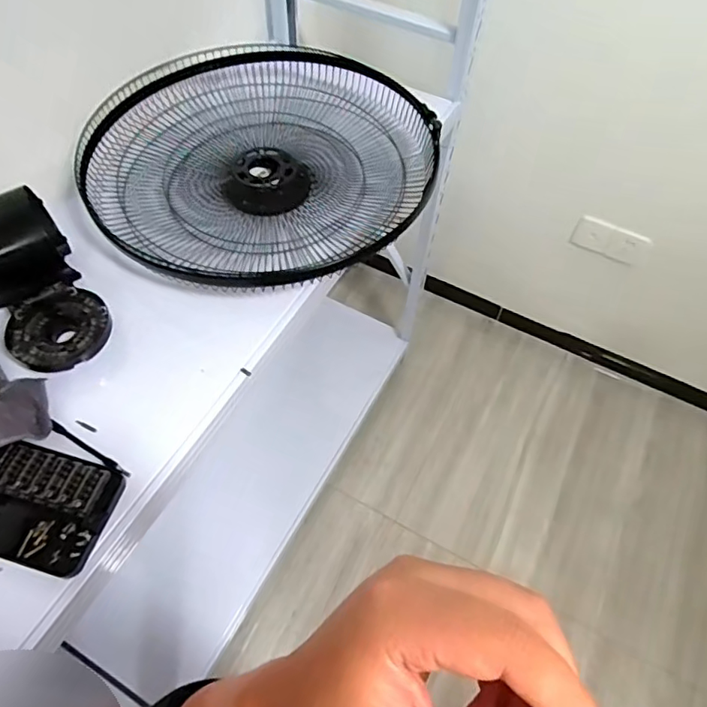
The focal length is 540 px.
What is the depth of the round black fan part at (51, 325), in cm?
64.5
